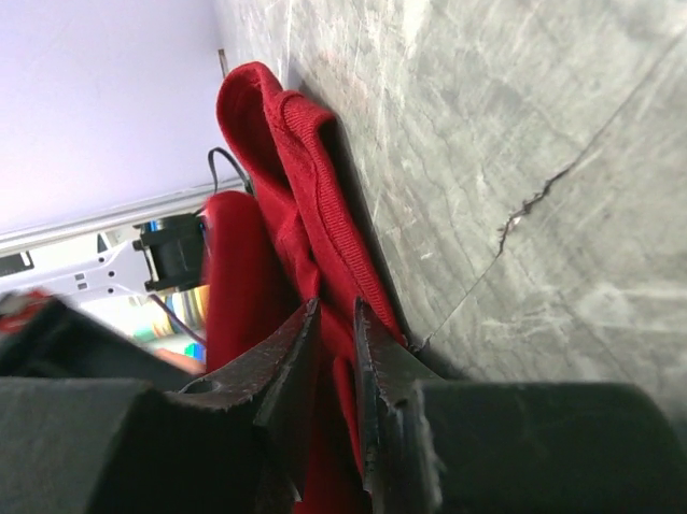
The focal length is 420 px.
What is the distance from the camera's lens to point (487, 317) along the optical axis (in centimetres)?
7.3

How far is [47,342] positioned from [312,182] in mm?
123

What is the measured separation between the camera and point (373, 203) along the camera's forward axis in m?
0.12

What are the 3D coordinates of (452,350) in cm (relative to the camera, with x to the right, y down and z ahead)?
(2.4, 2.0, 9.1)

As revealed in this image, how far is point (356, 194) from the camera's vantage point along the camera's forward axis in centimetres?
13.0

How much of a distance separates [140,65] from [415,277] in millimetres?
653

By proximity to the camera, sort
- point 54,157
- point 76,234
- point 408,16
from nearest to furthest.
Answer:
point 408,16, point 54,157, point 76,234

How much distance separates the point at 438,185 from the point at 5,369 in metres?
0.17

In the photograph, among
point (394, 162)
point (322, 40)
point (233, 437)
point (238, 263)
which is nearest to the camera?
point (233, 437)

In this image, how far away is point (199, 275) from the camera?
1.602 feet

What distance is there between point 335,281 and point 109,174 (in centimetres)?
74.8

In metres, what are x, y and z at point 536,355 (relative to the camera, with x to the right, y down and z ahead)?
(0.028, 0.014, 0.061)

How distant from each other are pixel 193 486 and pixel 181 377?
147 millimetres

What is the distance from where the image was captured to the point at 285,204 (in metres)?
0.19

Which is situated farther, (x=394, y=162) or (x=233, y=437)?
(x=394, y=162)

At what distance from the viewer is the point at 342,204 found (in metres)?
0.13

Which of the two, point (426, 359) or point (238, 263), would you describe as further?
point (238, 263)

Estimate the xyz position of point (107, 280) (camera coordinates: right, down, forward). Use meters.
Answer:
(-0.253, 0.025, 0.455)

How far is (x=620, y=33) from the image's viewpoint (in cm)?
3.6

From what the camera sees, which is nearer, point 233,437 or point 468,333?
point 233,437

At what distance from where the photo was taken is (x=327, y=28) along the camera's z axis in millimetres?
114

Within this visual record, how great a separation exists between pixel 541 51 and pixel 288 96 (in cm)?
10.7

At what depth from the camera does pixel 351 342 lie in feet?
0.53
